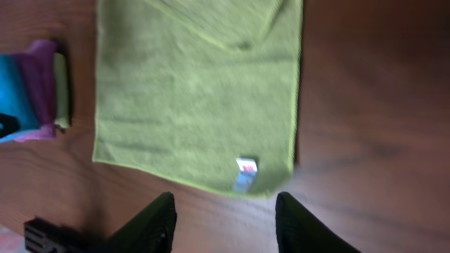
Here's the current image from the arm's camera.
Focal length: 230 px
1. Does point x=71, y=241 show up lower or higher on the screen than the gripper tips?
Lower.
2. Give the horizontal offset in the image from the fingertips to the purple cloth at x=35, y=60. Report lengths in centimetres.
Left 31.0 centimetres.
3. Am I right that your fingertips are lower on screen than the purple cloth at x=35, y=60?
Yes.
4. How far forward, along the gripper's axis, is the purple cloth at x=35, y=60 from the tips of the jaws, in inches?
Roughly 12.1 inches.
